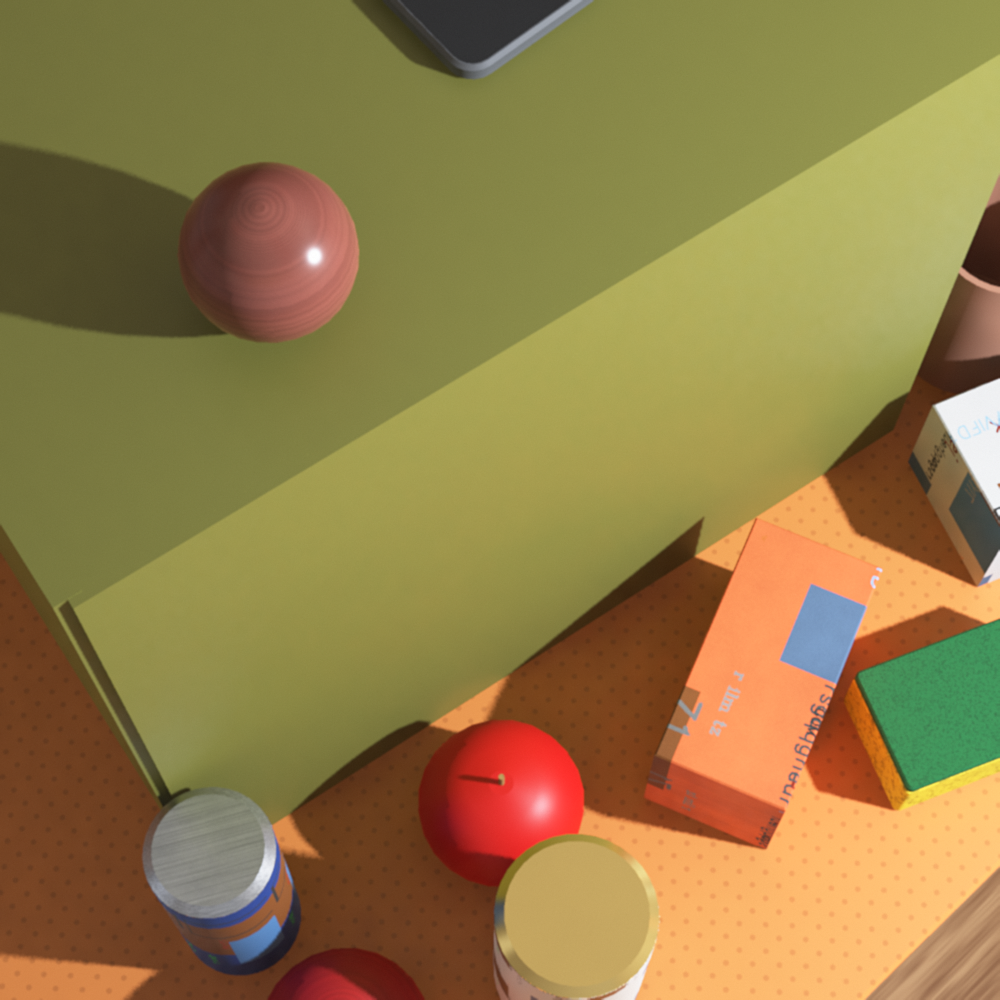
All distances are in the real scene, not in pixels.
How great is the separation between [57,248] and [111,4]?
97mm

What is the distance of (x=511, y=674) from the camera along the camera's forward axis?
1.039 m

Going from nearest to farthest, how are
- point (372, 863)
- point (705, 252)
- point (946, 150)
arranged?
point (705, 252), point (946, 150), point (372, 863)

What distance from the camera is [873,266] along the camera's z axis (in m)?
0.863

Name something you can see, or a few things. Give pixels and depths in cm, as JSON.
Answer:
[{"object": "can", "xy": [223, 880], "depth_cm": 86.6}]

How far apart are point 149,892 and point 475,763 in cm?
16.8

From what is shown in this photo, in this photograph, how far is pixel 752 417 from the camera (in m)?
0.932

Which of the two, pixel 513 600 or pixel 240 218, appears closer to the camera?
pixel 240 218

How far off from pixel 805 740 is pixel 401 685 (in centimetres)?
17.6

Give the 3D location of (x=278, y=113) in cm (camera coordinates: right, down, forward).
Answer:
(-7.5, -13.1, 74.6)

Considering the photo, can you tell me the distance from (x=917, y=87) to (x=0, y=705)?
527 mm

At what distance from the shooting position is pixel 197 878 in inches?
34.12

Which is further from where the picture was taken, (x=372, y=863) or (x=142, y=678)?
(x=372, y=863)

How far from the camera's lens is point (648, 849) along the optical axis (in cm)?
100.8

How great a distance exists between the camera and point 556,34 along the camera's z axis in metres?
0.759

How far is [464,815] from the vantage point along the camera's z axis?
0.949 metres

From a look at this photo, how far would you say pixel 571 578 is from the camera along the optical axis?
970mm

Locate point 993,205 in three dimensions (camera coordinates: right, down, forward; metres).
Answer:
(0.236, -0.141, 1.054)
